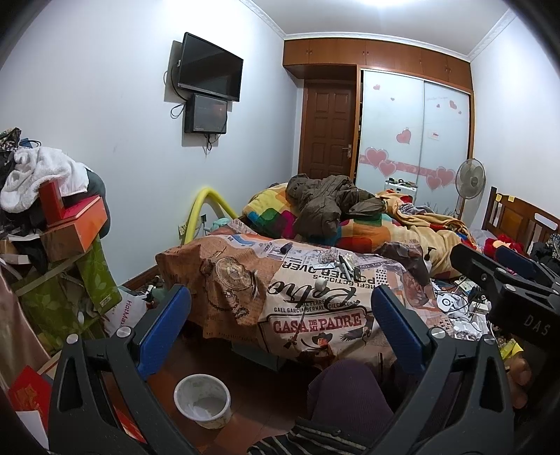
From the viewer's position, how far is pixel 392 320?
0.092 metres

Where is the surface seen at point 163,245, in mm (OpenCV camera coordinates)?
(-828, 139, 1357)

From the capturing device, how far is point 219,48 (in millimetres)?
1196

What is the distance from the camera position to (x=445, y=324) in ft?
1.593

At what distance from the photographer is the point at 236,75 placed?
4.885ft

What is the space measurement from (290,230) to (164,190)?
0.889 metres

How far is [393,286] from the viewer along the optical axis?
628mm

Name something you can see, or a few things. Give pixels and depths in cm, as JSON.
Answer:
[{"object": "small white crumpled wad", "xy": [320, 281], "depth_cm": 61.2}, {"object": "white bin", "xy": [203, 399], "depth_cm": 58.0}, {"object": "printed cloth", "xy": [308, 315], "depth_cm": 58.2}]

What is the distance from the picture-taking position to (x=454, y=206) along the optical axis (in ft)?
6.641

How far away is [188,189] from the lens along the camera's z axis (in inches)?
58.31

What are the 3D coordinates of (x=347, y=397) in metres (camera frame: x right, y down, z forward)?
(0.118, 0.303, 0.276)

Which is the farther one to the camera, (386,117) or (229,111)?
(386,117)

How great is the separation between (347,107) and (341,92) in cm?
26.6

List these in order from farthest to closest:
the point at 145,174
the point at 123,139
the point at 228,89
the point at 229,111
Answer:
1. the point at 229,111
2. the point at 228,89
3. the point at 145,174
4. the point at 123,139

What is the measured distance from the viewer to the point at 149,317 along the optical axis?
0.274ft

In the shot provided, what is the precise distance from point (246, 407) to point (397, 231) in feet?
3.319

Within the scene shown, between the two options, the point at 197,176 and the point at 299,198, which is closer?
the point at 299,198

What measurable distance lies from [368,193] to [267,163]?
171.3 cm
